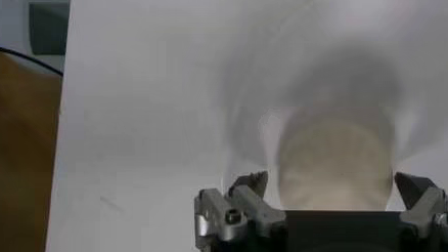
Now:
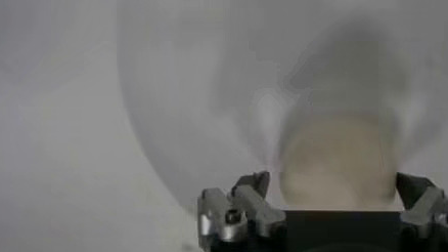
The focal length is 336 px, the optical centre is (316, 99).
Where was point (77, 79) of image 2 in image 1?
[175, 214]
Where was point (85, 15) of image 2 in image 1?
[186, 154]
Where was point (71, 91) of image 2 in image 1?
[168, 226]
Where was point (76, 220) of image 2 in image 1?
out of view
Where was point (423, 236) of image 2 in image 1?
on the gripper
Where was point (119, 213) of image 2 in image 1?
out of view
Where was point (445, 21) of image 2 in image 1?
out of view
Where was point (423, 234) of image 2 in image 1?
on the gripper
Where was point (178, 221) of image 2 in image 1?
out of view
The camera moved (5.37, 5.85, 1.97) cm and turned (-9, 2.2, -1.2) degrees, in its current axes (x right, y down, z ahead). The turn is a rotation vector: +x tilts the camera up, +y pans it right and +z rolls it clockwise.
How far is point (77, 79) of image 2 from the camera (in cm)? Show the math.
In image 1: (175, 214)
Lens distortion: small
Corrected for the turn = (175, 214) rotated by (9, -2.2, 1.2) degrees = (164, 156)
Disparity in x = 164 - 77 = 87 px
Pixels from centre = 164 - 316 = -152 px
Depth = (focal length × move right - pixels from centre × move ahead) / disparity = (336 × 5.37 - (-152) × 1.97) / 87 = (1804.32 - (-299.44)) / 87 = 2103.76 / 87 = 24.2 cm
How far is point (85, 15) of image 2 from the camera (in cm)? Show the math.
In image 1: (186, 154)
Lens distortion: small
Corrected for the turn = (186, 154) rotated by (9, -2.2, 1.2) degrees = (172, 98)
Disparity in x = 172 - 85 = 87 px
Pixels from centre = 172 - 316 = -144 px
Depth = (focal length × move right - pixels from centre × move ahead) / disparity = (336 × 5.37 - (-144) × 1.97) / 87 = (1804.32 - (-283.68)) / 87 = 2088 / 87 = 24.0 cm
